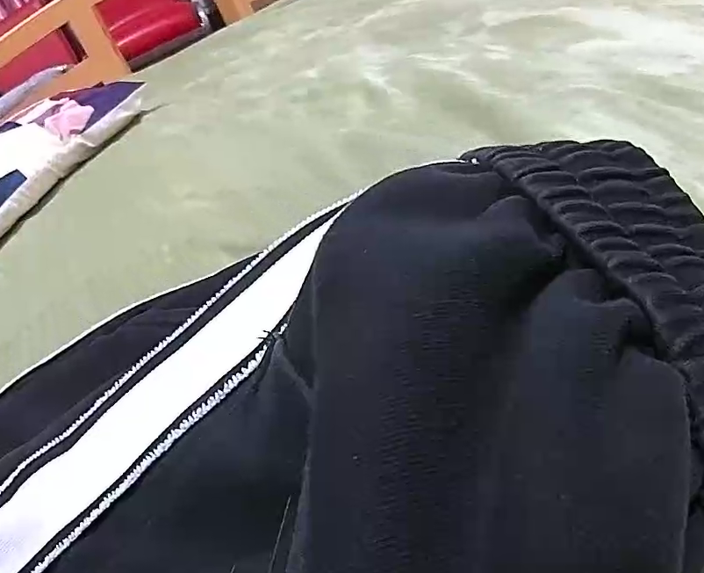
Depth to the point at column 326, row 153, please.
Approx. 40.5 centimetres.
Which has the larger distance to the camera, the point at column 42, row 32 or the point at column 264, row 175?
The point at column 42, row 32.
What's the as-the-crow-flies distance from the point at column 326, row 153 to the point at column 105, row 133?
Approx. 44.5 centimetres.
Which lies at a shorter distance from the camera: the point at column 430, row 33 or the point at column 105, row 133?
The point at column 430, row 33.
Give the 3D distance separating the point at column 484, row 52 and the point at column 42, row 32.
Approx. 87.5 centimetres.
